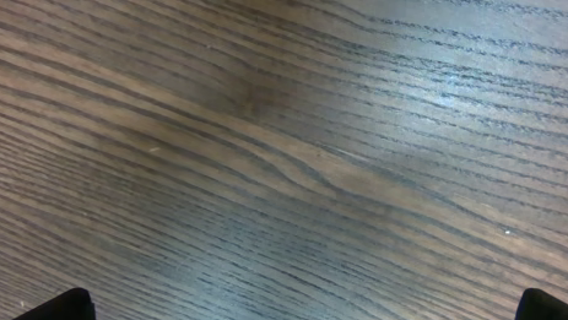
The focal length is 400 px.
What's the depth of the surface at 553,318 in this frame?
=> 7.4 centimetres
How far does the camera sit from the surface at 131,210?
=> 17.5 centimetres
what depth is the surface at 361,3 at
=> 14.7 centimetres
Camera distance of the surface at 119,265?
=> 18.1 centimetres
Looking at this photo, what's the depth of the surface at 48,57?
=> 16.5 centimetres
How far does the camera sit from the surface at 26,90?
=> 16.9 centimetres
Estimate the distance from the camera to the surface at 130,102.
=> 16.5 centimetres
